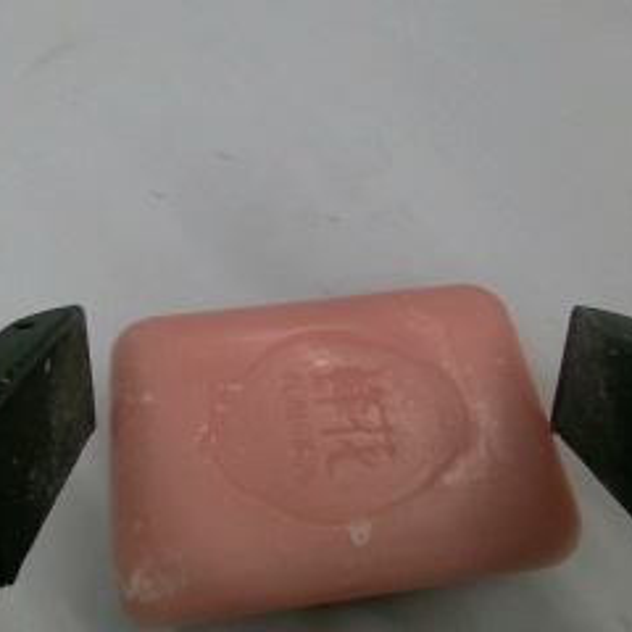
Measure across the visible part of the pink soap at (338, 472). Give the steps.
Physical size ≈ 5.1 cm
Endpoints: (320, 302), (352, 596)
Size in the image = sqrt((352 - 320)^2 + (596 - 302)^2) = 296 px
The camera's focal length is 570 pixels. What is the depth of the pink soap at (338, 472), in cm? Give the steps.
Distance from the camera = focal length * physical size / size in the image = 570 * 5.1 / 296 = 9.8 cm
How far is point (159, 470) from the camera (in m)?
0.096
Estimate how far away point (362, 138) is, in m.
0.171
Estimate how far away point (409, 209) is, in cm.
15.8
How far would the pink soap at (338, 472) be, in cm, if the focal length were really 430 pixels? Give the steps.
Distance from the camera = focal length * physical size / size in the image = 430 * 5.1 / 296 = 7.4 cm
